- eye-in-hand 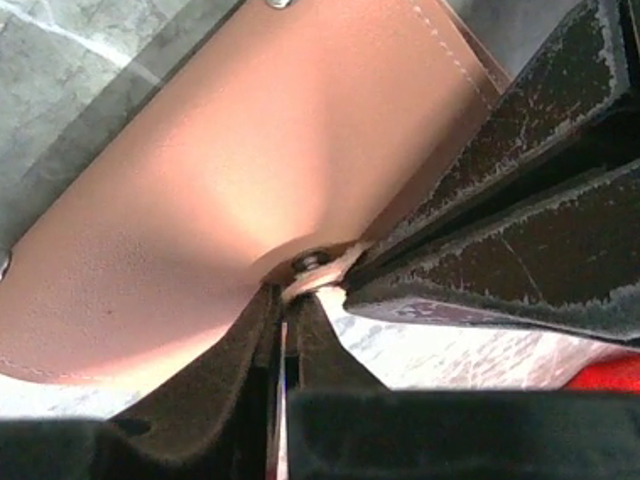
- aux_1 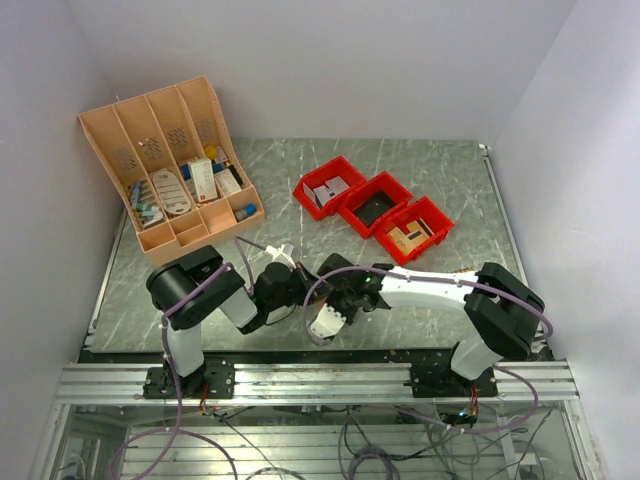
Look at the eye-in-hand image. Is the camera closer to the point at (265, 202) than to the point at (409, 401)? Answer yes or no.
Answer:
no
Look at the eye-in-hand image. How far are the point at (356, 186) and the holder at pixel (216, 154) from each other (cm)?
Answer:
Roughly 3.0 cm.
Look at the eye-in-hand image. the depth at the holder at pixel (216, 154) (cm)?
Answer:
That's 11.4 cm.
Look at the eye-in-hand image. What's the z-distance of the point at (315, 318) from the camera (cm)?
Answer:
About 12.4 cm from the camera.
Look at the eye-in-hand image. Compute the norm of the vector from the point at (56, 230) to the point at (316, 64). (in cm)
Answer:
Estimated: 5.6 cm.
